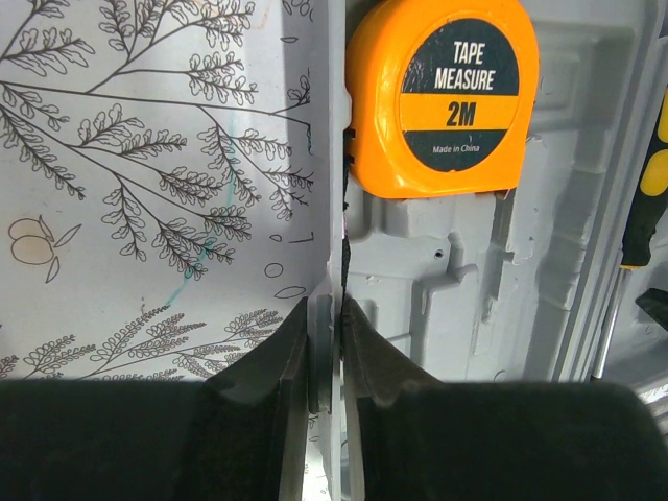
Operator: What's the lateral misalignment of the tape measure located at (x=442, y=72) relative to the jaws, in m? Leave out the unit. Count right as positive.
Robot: 0.031
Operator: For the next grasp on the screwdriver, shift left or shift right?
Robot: right
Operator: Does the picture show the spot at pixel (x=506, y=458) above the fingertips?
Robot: no
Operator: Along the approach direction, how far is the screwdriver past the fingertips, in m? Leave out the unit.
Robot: 0.038
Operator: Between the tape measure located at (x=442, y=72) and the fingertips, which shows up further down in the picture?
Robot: the fingertips
